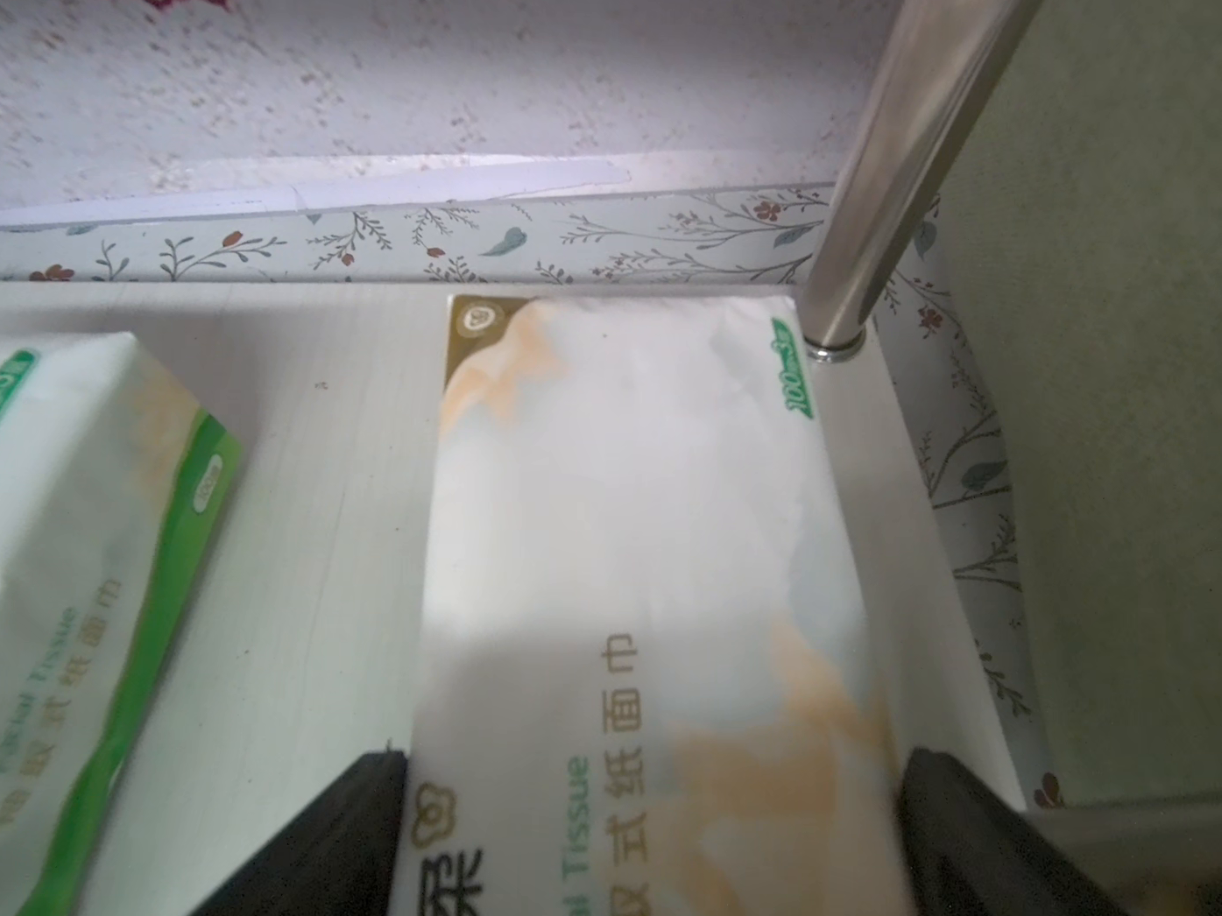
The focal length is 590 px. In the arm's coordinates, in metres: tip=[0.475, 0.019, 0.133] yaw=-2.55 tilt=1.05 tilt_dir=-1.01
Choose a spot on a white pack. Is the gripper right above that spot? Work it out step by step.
White pack: at (639, 505)
Spot straight below the gripper: (657, 791)
Gap right in the image ≈ -0.005 m
Gap up in the image ≈ 0.044 m
Image right, in the arm's axes = (cos(yaw), sin(yaw)) = (cos(-2.55), sin(-2.55)) = (-0.830, -0.558)
Image up, in the arm's axes = (-sin(yaw), cos(yaw)) = (0.558, -0.830)
Move = gap right × image right + gap up × image up = -0.005 × (-0.830, -0.558) + 0.044 × (0.558, -0.830) = (0.029, -0.034) m
New position = tip + move = (0.475, 0.019) + (0.029, -0.034) = (0.504, -0.015) m
Length of the move = √(0.029² + (-0.034)²) = 0.045 m
Lined up (within 0.02 m)? 0.045 ≥ 0.02, so no
